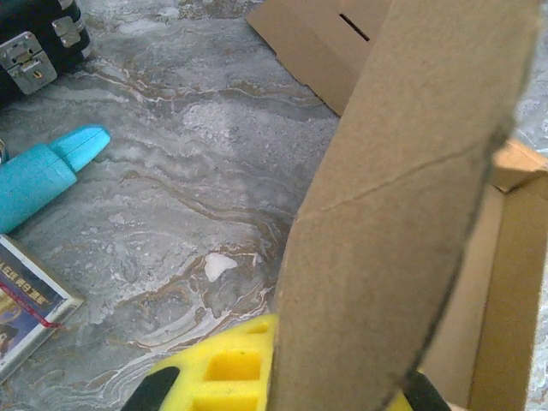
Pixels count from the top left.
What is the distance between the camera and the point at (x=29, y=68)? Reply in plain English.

The camera sees the point at (x=29, y=68) at a depth of 8.6 in.

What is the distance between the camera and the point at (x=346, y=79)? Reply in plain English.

The camera sees the point at (x=346, y=79) at a depth of 12.1 in.

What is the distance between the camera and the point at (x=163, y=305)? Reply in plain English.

The camera sees the point at (x=163, y=305) at a depth of 8.5 in.

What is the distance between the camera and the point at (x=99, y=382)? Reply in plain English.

The camera sees the point at (x=99, y=382) at a depth of 7.7 in.

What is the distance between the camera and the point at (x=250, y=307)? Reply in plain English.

The camera sees the point at (x=250, y=307) at a depth of 8.9 in.

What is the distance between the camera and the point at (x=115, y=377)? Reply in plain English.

The camera sees the point at (x=115, y=377) at a depth of 7.7 in.

